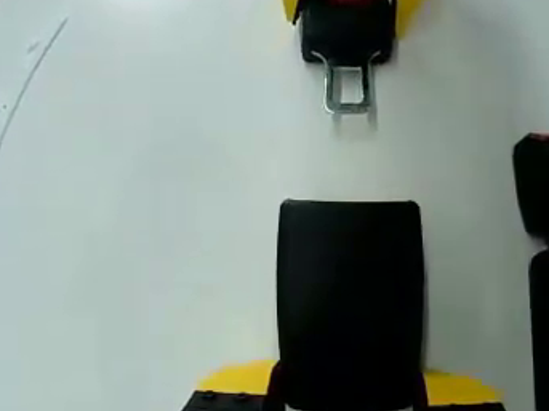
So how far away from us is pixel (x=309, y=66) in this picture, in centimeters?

17.5 centimeters.

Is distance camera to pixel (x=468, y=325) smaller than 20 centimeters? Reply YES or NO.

YES.

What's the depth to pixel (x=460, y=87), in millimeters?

154 millimeters.

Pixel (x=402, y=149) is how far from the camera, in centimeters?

14.8 centimeters.

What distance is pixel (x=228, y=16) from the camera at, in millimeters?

205 millimeters.

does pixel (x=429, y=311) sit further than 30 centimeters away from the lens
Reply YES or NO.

NO.

